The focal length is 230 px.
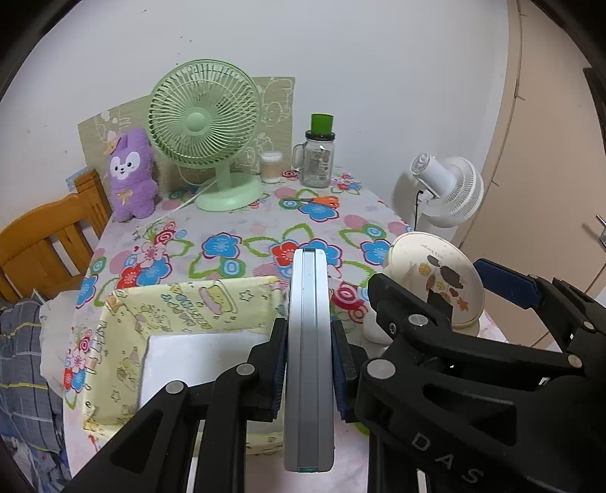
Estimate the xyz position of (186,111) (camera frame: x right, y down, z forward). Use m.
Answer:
(-0.194, -0.251, 0.284)

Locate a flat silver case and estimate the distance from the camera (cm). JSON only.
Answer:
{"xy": [311, 360], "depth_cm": 9.1}

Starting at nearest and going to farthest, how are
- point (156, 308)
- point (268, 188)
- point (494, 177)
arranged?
point (156, 308)
point (268, 188)
point (494, 177)

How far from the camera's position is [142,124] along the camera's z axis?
393mm

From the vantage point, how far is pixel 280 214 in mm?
479

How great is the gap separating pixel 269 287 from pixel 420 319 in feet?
0.57

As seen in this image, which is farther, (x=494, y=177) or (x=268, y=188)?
(x=494, y=177)

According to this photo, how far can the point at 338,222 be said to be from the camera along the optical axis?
46.8 cm

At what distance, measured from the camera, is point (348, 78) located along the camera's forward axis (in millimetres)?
503

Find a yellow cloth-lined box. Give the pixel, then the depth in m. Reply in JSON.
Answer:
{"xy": [189, 311], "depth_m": 0.231}

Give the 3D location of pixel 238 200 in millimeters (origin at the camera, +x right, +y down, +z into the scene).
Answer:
(-149, -144, 490)

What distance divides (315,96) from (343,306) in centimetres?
56.6

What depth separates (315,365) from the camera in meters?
0.09

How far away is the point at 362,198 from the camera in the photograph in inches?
21.78

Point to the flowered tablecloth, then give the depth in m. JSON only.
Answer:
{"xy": [242, 228], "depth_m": 0.441}

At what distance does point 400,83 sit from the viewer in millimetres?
543

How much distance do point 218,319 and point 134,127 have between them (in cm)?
54.0

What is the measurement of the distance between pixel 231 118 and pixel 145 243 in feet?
0.98

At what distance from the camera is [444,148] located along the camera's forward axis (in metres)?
0.79

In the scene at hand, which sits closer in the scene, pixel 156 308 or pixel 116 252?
pixel 156 308
